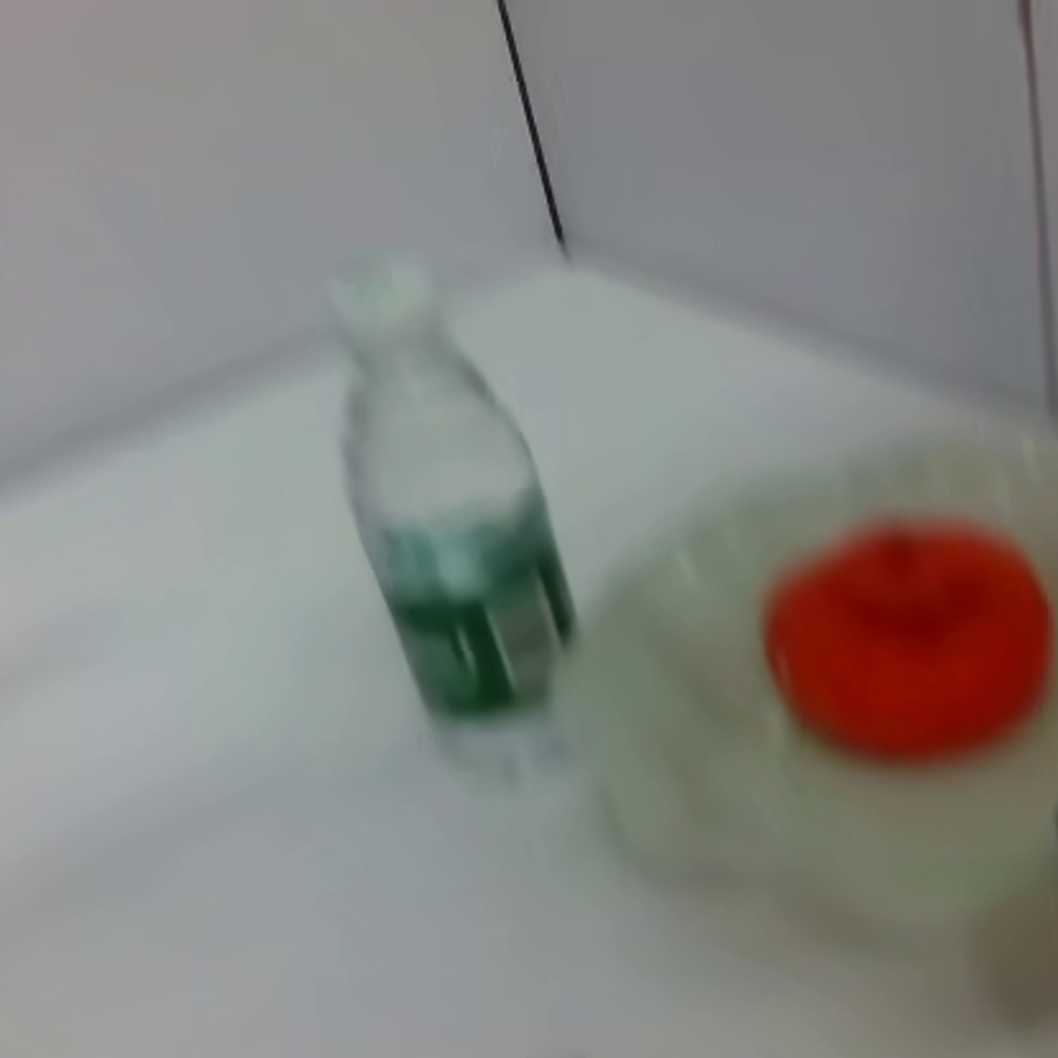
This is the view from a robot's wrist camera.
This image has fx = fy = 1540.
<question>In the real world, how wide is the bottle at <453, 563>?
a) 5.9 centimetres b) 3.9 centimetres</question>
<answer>a</answer>
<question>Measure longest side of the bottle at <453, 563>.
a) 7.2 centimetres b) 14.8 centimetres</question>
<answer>b</answer>
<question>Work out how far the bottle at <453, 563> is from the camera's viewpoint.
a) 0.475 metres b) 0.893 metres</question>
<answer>a</answer>
